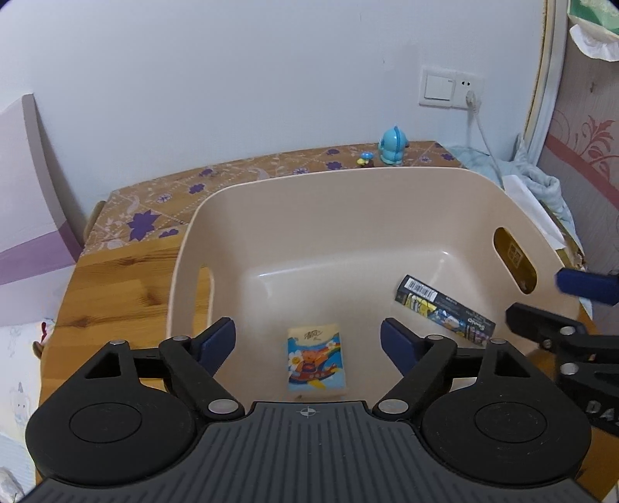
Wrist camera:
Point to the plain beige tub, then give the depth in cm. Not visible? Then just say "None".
[348, 201], 28.3 cm
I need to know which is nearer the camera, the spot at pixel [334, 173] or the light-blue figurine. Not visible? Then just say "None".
The spot at pixel [334, 173] sits closer.
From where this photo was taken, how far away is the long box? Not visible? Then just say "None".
Depth: 25.8 cm.
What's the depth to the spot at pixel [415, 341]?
10.5 cm or so.
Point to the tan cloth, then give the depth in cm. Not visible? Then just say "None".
[240, 174], 49.7 cm
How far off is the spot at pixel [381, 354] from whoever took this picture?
Looks like 25.5 cm.
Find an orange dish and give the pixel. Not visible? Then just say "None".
None
